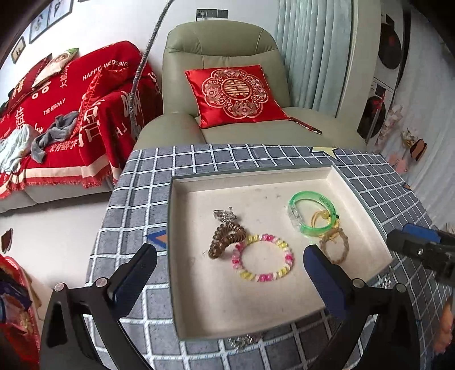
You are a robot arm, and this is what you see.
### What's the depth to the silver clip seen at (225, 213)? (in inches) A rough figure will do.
9 inches.

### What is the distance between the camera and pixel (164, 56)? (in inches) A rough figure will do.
28 inches.

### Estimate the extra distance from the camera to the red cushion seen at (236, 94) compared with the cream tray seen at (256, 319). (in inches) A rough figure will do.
21 inches.

